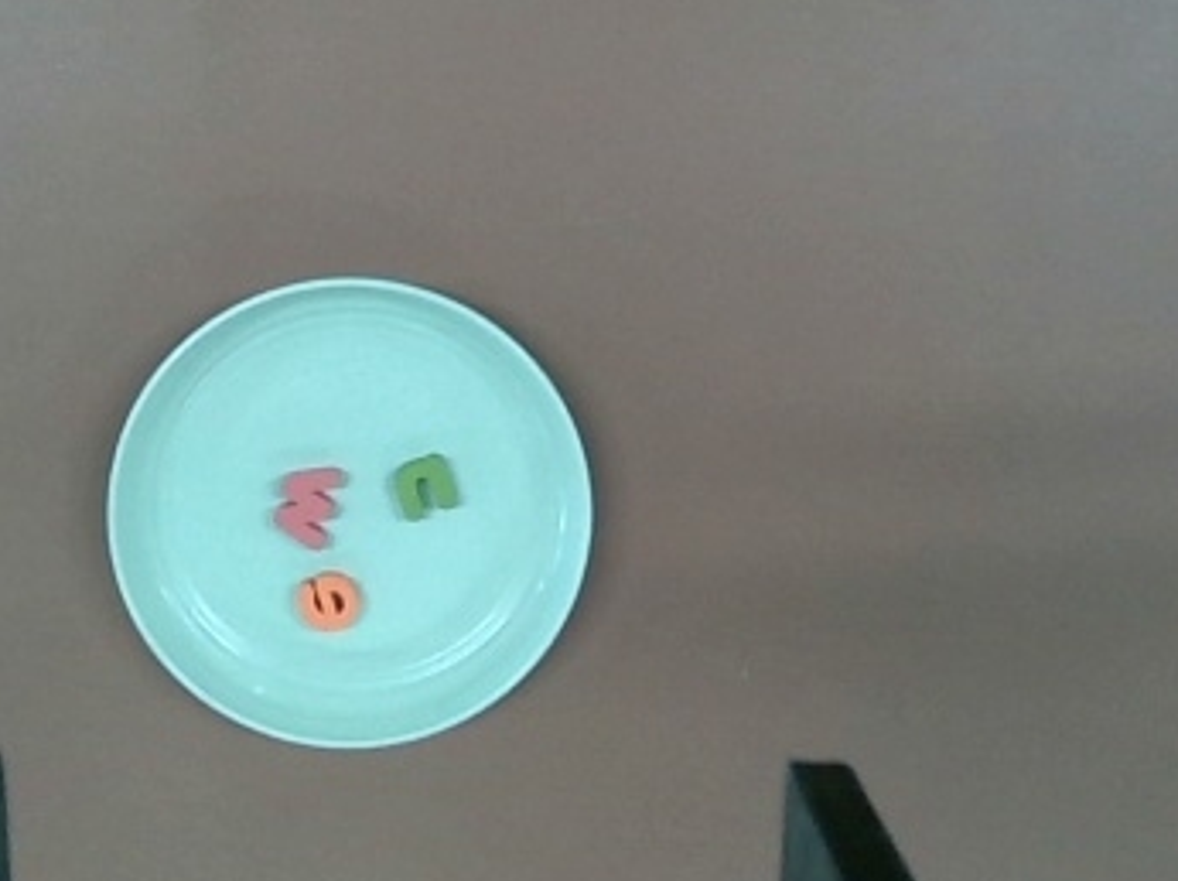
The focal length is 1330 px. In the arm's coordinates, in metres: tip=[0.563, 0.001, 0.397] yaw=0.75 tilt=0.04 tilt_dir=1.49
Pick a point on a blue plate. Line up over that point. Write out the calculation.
Blue plate: at (384, 387)
Spot straight below the gripper: (430, 370)
Offset right in the picture ≈ -0.020 m
Offset up in the picture ≈ -0.007 m
Picture right, in the arm's axes = (cos(yaw), sin(yaw)) = (cos(0.75), sin(0.75)) = (0.732, 0.682)
Picture up, in the arm's axes = (-sin(yaw), cos(yaw)) = (-0.682, 0.732)
Move = offset right × picture right + offset up × picture up = -0.020 × (0.732, 0.682) + (-0.007) × (-0.682, 0.732) = (-0.010, -0.019) m
New position = tip + move = (0.563, 0.001) + (-0.010, -0.019) = (0.553, -0.018) m
Distance to move = √((-0.010)² + (-0.019)²) = 0.021 m
Lined up to begin with (within 0.02 m)? 0.021 ≥ 0.02, so no
